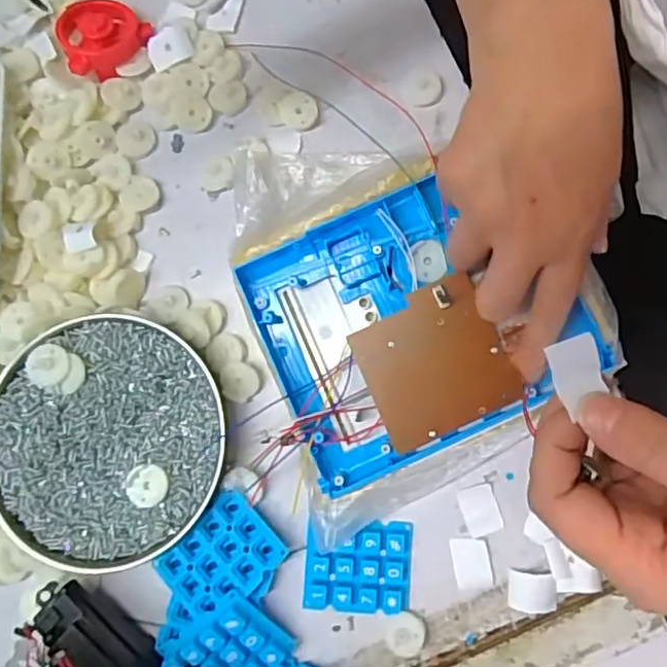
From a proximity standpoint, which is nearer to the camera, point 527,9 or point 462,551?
point 527,9

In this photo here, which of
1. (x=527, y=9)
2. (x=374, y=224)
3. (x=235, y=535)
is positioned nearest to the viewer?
(x=527, y=9)

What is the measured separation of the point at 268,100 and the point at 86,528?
0.888 ft

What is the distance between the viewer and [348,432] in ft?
1.082

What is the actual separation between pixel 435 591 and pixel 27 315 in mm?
284

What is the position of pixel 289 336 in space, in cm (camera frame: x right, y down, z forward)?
(-2.2, 0.0, 33.6)

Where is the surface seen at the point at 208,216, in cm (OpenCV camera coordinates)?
(-7.6, -7.5, 38.1)

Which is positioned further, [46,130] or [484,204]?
[46,130]

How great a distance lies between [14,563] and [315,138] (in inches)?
11.83

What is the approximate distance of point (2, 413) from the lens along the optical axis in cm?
37.1

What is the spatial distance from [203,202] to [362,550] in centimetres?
22.7

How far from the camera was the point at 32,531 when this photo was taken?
36.8cm

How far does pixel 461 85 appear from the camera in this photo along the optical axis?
1.176 ft

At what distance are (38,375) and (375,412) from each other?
0.622 ft

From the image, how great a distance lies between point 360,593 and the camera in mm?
355

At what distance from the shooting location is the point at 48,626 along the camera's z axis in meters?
0.353

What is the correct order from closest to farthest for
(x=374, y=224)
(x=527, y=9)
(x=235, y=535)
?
(x=527, y=9) → (x=374, y=224) → (x=235, y=535)

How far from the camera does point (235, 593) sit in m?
0.351

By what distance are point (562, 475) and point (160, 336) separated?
23.7 centimetres

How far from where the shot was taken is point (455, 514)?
358 mm

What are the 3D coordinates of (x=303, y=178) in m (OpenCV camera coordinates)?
(-0.017, -0.094, 0.360)

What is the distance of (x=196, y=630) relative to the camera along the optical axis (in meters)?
0.354

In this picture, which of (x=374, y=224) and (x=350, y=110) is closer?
(x=374, y=224)
